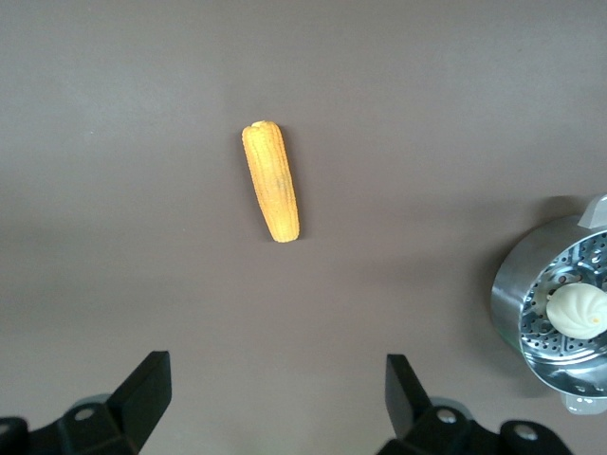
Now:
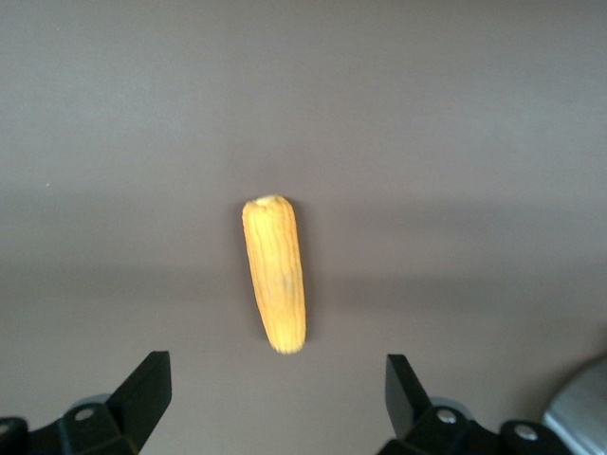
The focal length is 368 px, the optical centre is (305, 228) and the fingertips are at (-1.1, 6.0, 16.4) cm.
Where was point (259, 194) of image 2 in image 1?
[253, 123]
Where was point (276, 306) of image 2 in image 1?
[274, 204]
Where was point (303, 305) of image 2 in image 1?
[295, 202]
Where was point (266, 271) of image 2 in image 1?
[264, 176]
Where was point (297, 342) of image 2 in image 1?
[293, 232]
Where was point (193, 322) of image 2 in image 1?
[212, 232]
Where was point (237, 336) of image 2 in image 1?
[247, 238]
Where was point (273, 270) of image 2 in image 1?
[269, 175]
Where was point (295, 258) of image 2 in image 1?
[285, 165]
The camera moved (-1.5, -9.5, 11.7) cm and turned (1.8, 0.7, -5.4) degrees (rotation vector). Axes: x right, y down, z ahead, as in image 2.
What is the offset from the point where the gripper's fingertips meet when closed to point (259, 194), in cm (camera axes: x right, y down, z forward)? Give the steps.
Same point in image 1: (253, 123)
Lens distortion: small
Without the rotation = (253, 123) rotated by (-1.8, -0.7, 5.4) degrees = (258, 131)
Parallax in y = 131 − 194 = -63 px
Pixels from centre = 131 − 228 = -97 px
Depth = (focal length × move down − pixels from centre × move ahead) ÷ parallax = (368 × (-9.5) − (-97) × 11.7) ÷ (-63) = (-3496 − (-1134.9)) ÷ (-63) = -2361.1 ÷ (-63) = 37.5 cm
Right of the camera = (x − centre x) × depth ÷ focal length = (259 − 305) × 37.5 ÷ 368 = -4.7 cm
Down from the camera = (y − centre y) × depth ÷ focal length = (194 − 228) × 37.5 ÷ 368 = -3.5 cm
Offset = (right, down, depth) − fingertips = (-4.7, -3.5, 37.5) − (-1.1, 6.0, 16.4) = (-3.6, -9.5, 21.1) cm
Between the fingers? no
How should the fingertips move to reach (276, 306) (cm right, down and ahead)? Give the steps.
Same point in image 1: (274, 204)
Lens distortion: small
Without the rotation = (274, 204) rotated by (-1.8, -0.7, 5.4) degrees = (271, 213)
Parallax in y = 213 − 306 = -93 px
Pixels from centre = 213 − 228 = -15 px
Depth = (focal length × move down − pixels from centre × move ahead) ÷ parallax = (368 × (-9.5) − (-15) × 11.7) ÷ (-93) = (-3496 − (-175.5)) ÷ (-93) = -3320.5 ÷ (-93) = 35.7 cm
Right of the camera = (x − centre x) × depth ÷ focal length = (276 − 305) × 35.7 ÷ 368 = -2.8 cm
Down from the camera = (y − centre y) × depth ÷ focal length = (306 − 228) × 35.7 ÷ 368 = 7.6 cm
Offset = (right, down, depth) − fingertips = (-2.8, 7.6, 35.7) − (-1.1, 6.0, 16.4) = (-1.7, 1.6, 19.3) cm
Between the fingers? no
